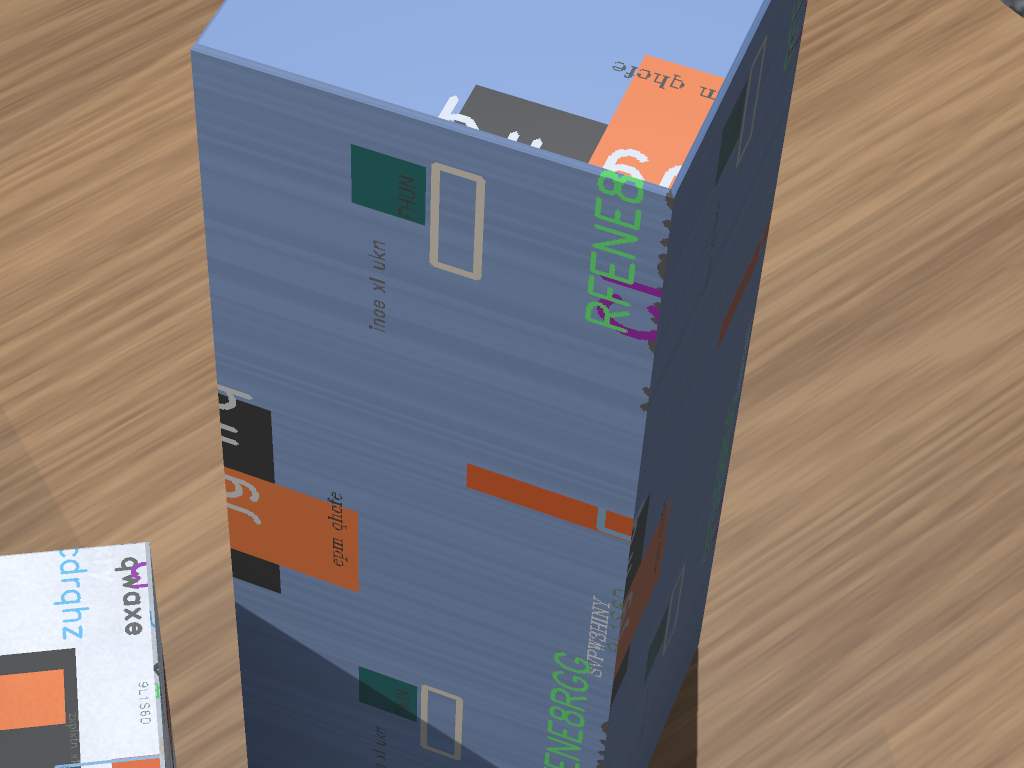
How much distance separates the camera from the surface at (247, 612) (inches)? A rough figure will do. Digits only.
19
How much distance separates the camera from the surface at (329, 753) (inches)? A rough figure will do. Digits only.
20
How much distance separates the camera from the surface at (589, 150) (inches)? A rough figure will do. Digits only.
14
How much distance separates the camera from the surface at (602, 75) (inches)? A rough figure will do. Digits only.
14
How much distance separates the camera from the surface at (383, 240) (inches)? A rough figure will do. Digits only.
15
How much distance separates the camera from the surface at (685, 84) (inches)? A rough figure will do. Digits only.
14
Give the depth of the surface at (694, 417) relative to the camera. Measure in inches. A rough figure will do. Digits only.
17
